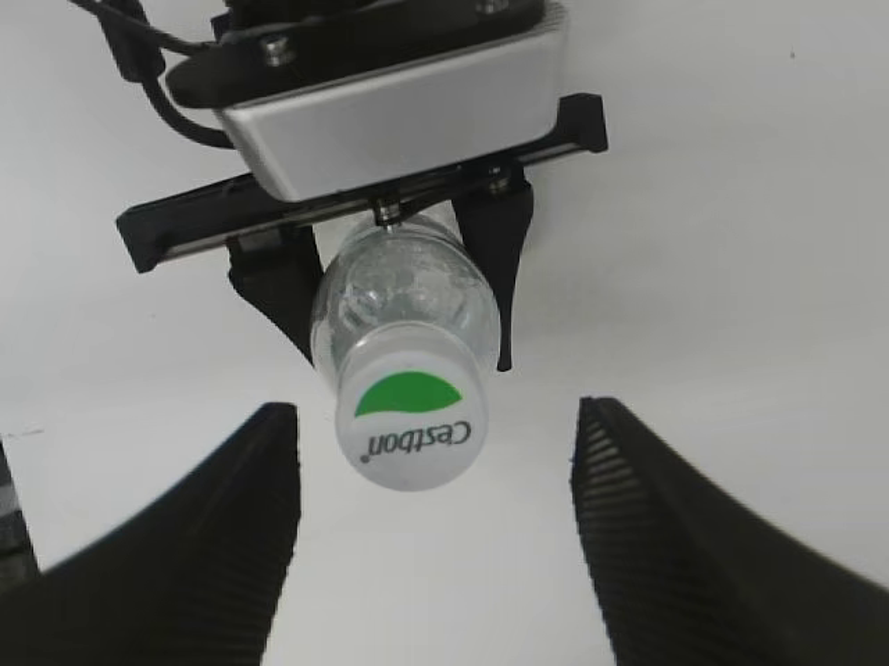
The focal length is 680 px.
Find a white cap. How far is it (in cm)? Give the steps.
Location: (411, 410)
Endpoints: (411, 323), (411, 490)
Apparent span = 490 − 323 = 167 px
Real span ≈ 3.5 cm
Distance from the camera = focal length × real span / apparent span = 680 × 3.5 / 167 = 14.3 cm
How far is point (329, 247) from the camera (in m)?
0.300
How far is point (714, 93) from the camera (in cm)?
31.1
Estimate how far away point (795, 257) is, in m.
0.325
